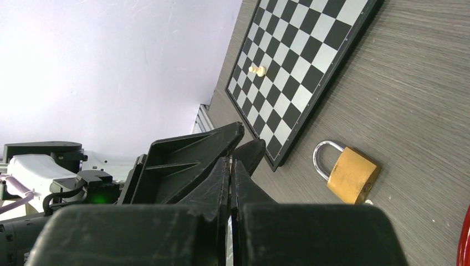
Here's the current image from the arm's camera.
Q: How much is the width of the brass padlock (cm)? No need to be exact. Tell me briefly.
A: The real width of the brass padlock is roughly 6 centimetres.
